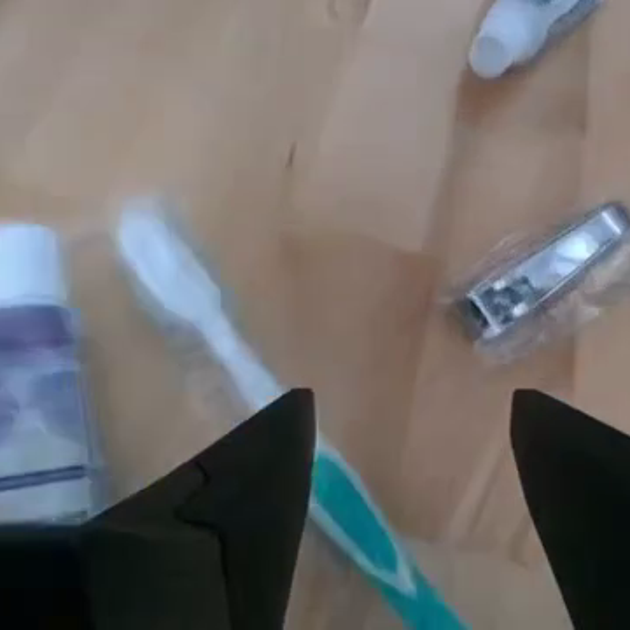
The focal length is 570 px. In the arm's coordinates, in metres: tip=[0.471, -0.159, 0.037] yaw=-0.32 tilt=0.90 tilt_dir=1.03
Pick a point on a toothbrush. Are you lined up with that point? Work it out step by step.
Toothbrush: pixel (238, 378)
Where the gripper would land if lowered straight down: (367, 470)
Gap right in the image ≈ -0.034 m
Gap up in the image ≈ 0.014 m
Image right, in the arm's axes = (cos(yaw), sin(yaw)) = (cos(-0.32), sin(-0.32)) = (0.949, -0.315)
Image up, in the arm's axes = (-sin(yaw), cos(yaw)) = (0.315, 0.949)
Move = gap right × image right + gap up × image up = -0.034 × (0.949, -0.315) + 0.014 × (0.315, 0.949) = (-0.028, 0.024) m
Goal = tip + move = (0.471, -0.159) + (-0.028, 0.024) = (0.443, -0.135) m
Distance to move = √((-0.028)² + 0.024²) = 0.037 m
Lined up (within 0.02 m)? 0.037 ≥ 0.02, so no
